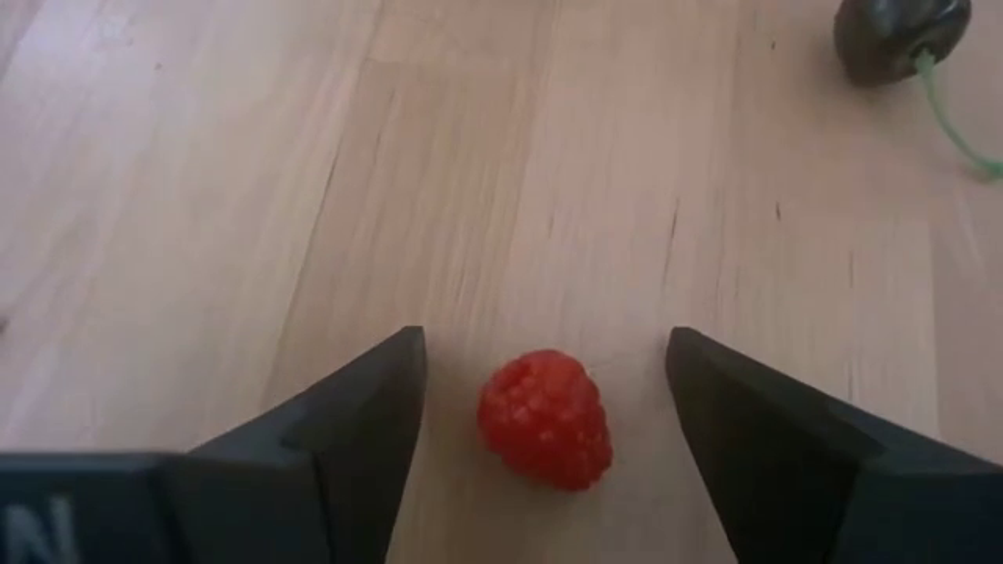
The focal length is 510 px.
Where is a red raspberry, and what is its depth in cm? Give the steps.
Position in the image: (541, 415)
Endpoints: (499, 370), (601, 472)
Size in pixels = √((601 - 499)² + (472 - 370)²) = 144 px
True size ≈ 2.6 cm
Distance from the camera = focal length × true size / size in pixels = 510 × 2.6 / 144 = 9.2 cm
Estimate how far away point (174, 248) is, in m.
0.110
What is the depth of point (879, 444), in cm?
6.3
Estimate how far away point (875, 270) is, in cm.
10.9
